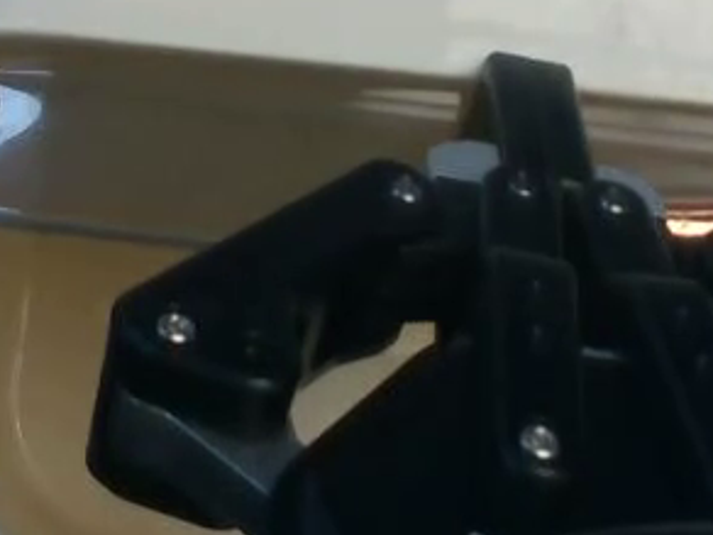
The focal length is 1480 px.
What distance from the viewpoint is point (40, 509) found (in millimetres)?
483

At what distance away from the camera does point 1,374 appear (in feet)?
1.722

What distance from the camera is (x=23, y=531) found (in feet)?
1.364

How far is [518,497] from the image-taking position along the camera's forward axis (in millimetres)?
135

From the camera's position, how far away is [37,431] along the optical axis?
1.735 ft

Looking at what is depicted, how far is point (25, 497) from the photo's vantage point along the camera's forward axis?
0.491 meters

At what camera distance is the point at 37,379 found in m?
0.531

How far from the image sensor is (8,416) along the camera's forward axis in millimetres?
526
